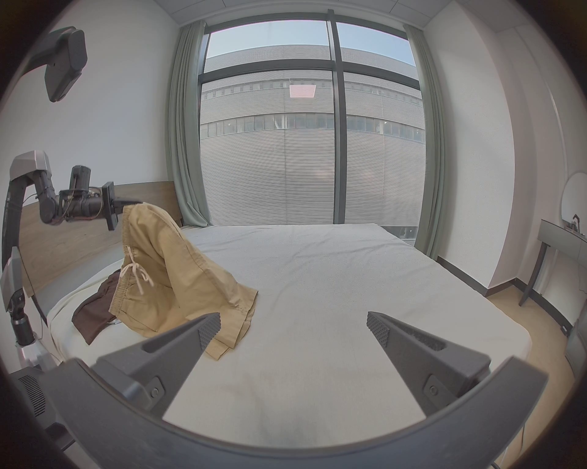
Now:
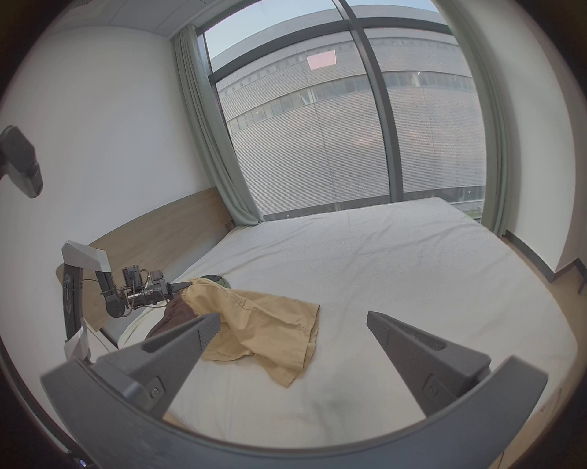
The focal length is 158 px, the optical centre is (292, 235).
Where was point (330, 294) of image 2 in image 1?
[267, 284]
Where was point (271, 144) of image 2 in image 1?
[236, 155]
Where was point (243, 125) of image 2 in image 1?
[212, 133]
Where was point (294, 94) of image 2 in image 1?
[268, 116]
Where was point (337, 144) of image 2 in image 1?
[294, 168]
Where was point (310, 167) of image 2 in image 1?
[266, 183]
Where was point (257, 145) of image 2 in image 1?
[223, 153]
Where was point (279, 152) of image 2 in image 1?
[241, 164]
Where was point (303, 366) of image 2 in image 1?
[236, 341]
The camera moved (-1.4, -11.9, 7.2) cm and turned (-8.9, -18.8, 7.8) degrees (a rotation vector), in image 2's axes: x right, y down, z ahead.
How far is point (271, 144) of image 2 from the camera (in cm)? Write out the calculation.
Same point in image 1: (236, 155)
Lens distortion: too large to triangulate
Estimated depth ≈ 131.0 cm
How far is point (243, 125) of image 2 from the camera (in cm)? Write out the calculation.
Same point in image 1: (212, 133)
Lens distortion: too large to triangulate
Estimated depth ≈ 127.8 cm
